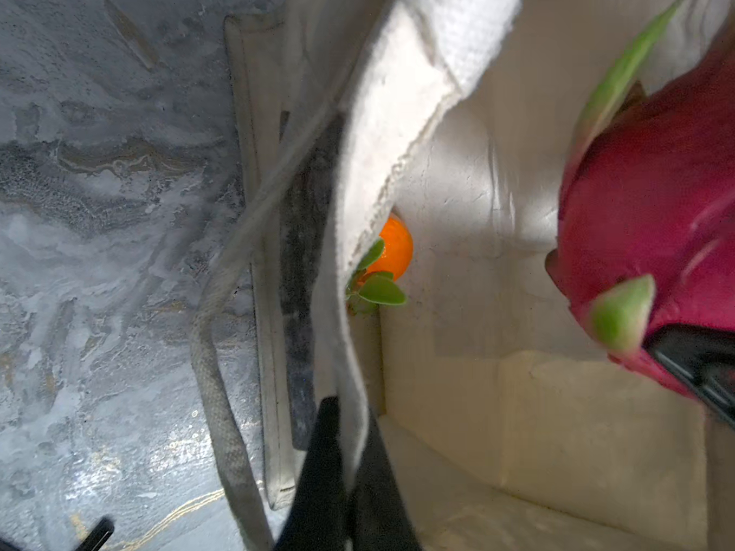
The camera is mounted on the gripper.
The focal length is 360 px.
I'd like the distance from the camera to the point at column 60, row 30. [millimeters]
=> 223 millimeters
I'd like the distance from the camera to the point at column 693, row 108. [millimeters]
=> 113 millimeters
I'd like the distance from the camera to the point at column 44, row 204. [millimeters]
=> 222 millimeters
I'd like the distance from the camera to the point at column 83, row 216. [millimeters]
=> 232 millimeters
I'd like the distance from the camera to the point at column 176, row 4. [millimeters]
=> 257 millimeters
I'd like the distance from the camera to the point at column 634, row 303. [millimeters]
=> 120 millimeters
